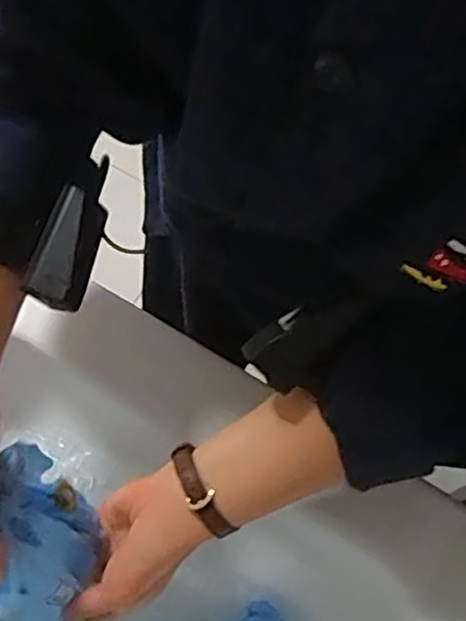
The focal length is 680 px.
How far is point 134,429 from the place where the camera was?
0.58 meters

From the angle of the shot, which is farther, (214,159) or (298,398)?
(298,398)

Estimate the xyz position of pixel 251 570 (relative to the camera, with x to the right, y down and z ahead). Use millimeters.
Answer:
(15, 213, 544)

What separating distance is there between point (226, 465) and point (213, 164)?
0.18 m

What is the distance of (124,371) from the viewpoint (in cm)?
58.9

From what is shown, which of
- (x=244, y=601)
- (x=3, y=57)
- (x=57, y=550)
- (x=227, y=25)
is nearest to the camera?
(x=227, y=25)

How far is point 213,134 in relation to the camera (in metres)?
0.32

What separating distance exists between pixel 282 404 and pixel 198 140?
163 mm

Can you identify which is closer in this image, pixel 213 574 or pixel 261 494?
pixel 261 494

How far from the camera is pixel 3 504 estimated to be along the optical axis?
39.7cm

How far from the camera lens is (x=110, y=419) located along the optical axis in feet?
1.90

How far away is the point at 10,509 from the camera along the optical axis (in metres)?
0.40

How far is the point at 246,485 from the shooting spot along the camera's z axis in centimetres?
41.1

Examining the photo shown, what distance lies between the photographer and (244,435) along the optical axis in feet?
1.38

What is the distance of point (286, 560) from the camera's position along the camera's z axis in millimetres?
543

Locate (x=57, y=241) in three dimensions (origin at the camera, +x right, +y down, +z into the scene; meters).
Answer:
(-0.104, -0.040, 0.402)

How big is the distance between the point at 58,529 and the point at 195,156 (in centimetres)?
26.2

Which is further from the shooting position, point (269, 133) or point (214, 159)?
point (214, 159)

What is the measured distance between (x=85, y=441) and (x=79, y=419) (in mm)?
20

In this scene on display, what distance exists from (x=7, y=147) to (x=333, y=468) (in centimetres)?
26.2

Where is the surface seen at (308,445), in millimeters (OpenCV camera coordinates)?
(43, 78, 394)

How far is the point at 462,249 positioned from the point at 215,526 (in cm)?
23.2

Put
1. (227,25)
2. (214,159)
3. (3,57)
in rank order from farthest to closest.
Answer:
1. (3,57)
2. (214,159)
3. (227,25)
